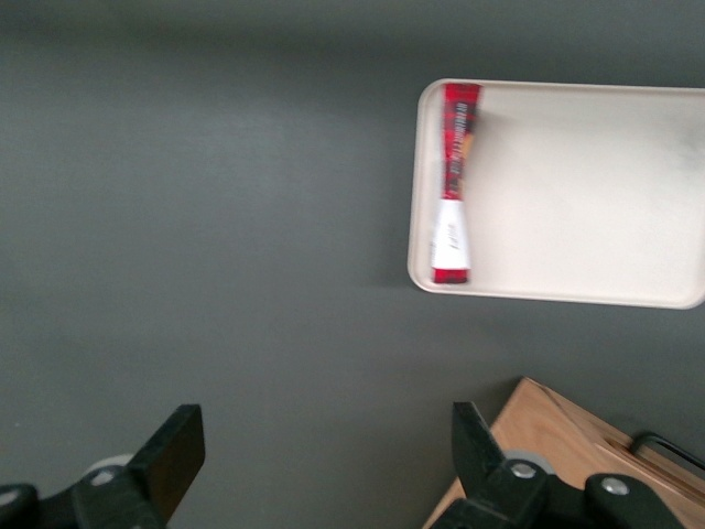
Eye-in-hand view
| sideways alignment to the red cookie box located at (454, 182) (centimetres; positive means right) | 11.6 |
| the red cookie box located at (454, 182) forward separation from the jaw tips along the tool axis (centimetres) | 29.9 |
